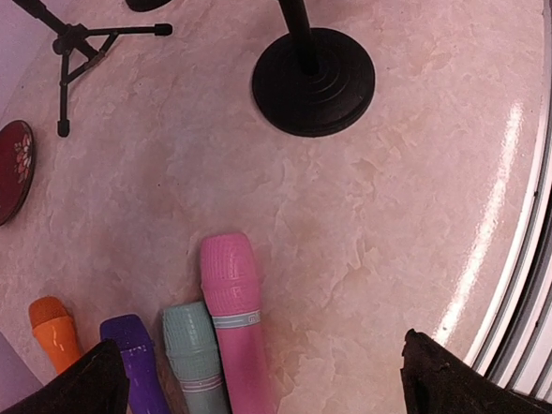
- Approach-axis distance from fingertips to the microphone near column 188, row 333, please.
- 98 mm ahead.
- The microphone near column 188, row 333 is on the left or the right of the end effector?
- left
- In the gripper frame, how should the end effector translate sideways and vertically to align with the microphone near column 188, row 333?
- Go 53 mm left and 107 mm down.
